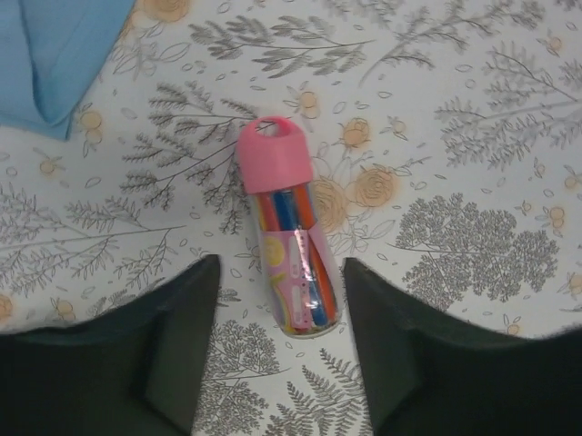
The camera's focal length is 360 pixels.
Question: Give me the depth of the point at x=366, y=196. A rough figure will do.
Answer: around 25 centimeters

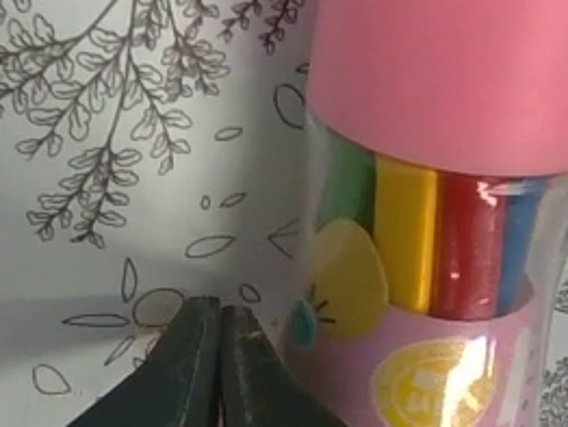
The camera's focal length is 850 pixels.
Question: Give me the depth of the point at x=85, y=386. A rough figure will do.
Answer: around 15 centimeters

